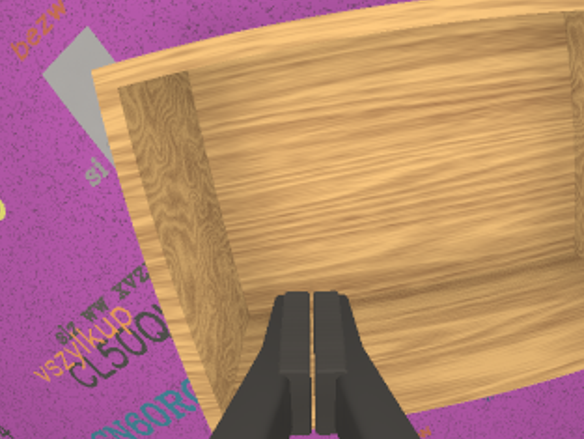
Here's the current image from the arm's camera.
Would the bin at column 418, row 184 be more than 0.41 m from the camera in this shot?
Options: No | Yes
Answer: No
Would the spot at column 514, row 225 be more than 0.1 m from the camera in this shot?
Options: Yes | No
Answer: Yes
Would the spot at column 219, row 402 be more than 0.087 m from the camera in this shot?
Options: No | Yes
Answer: Yes
Would the spot at column 581, row 92 be more than 0.42 m from the camera in this shot?
Options: Yes | No
Answer: No
Would the spot at column 577, row 324 be more than 0.3 m from the camera in this shot?
Options: Yes | No
Answer: No
Would the spot at column 196, row 361 be more than 0.1 m from the camera in this shot?
Options: Yes | No
Answer: Yes
Tell me the distance from the viewpoint to the spot at column 534, row 114.
Options: 0.11 m | 0.22 m | 0.03 m | 0.06 m
Answer: 0.22 m
How far away from the viewer does the spot at column 577, row 309 sit?
Options: 0.02 m | 0.04 m | 0.09 m | 0.20 m
Answer: 0.20 m
